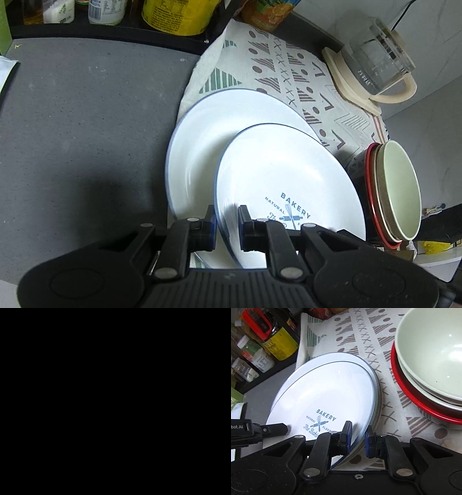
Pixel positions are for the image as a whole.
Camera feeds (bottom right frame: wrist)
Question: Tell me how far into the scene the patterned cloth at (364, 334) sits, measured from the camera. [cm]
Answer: 33.0 cm

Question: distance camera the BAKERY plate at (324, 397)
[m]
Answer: 0.212 m

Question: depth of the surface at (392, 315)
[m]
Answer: 0.322 m

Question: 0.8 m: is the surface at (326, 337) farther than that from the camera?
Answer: No

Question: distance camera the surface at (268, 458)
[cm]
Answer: 6.5 cm

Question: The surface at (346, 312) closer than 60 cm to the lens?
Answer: Yes

